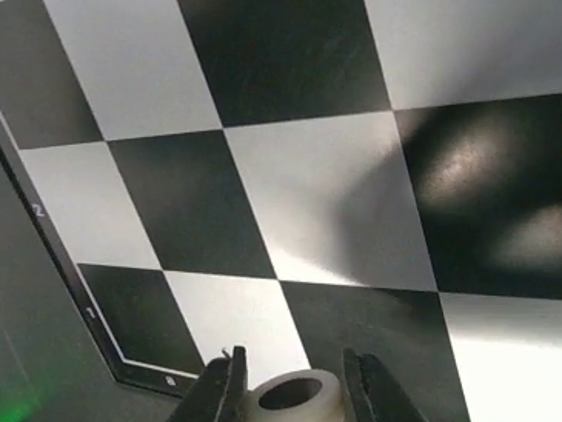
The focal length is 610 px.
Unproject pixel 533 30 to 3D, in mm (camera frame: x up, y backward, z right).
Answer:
(21, -69, 29)

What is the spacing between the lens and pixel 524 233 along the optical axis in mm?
83

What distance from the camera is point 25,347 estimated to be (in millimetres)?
236

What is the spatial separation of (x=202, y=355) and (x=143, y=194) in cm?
4.3

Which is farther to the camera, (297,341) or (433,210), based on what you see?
(297,341)

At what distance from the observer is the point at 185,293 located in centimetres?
13.3

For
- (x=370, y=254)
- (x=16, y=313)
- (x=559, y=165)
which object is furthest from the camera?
(x=16, y=313)

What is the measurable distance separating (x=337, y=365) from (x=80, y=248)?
0.225 ft

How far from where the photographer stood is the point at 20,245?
0.194 m

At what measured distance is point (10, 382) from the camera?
266mm

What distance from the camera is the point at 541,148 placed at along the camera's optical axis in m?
0.076

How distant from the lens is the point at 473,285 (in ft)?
0.303

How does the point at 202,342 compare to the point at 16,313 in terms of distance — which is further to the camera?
the point at 16,313

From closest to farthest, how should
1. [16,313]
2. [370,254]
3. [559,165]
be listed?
[559,165] → [370,254] → [16,313]

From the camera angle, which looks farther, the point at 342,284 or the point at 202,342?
the point at 202,342

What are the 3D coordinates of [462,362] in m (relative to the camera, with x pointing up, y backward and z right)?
(-0.025, -0.102, 0.030)

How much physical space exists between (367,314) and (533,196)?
39mm

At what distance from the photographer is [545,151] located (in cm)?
7.6

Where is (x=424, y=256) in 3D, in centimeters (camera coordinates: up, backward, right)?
(-0.7, -9.4, 2.2)

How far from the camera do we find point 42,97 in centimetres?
12.3

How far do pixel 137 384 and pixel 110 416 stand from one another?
2.82 inches

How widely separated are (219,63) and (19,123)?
0.200 ft
